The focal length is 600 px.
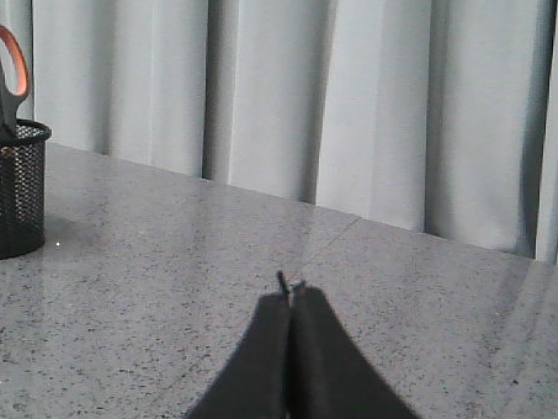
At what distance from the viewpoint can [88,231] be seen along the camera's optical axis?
55.8 cm

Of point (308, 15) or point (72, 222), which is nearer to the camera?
point (72, 222)

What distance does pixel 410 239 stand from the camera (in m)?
0.63

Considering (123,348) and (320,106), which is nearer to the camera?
(123,348)

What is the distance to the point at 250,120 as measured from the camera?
0.73 m

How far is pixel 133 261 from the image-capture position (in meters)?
0.50

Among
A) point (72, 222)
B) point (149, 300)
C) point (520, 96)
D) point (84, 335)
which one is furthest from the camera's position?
point (520, 96)

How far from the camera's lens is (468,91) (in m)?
0.66

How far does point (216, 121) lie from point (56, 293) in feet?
1.27

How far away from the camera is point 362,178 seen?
27.18 inches

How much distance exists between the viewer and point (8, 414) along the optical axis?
12.42 inches

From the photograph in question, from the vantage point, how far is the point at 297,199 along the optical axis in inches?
29.42

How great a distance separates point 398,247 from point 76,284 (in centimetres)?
30.4

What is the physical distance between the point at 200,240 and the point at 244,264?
0.206 ft

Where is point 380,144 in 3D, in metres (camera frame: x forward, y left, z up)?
(0.667, -0.113, 0.072)

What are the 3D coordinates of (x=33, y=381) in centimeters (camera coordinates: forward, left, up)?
(34.2, 13.4, -9.3)

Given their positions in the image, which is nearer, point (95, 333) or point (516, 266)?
point (95, 333)

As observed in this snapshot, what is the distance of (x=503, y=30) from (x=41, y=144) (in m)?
0.47

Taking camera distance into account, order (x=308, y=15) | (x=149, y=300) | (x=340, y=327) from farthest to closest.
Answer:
(x=308, y=15), (x=149, y=300), (x=340, y=327)

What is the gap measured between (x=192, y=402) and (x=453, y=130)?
0.46 metres

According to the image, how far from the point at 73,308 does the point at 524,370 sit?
30.5 cm

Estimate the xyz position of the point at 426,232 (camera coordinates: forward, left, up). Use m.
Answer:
(0.705, -0.173, -0.026)

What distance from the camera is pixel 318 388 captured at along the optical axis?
0.08 metres
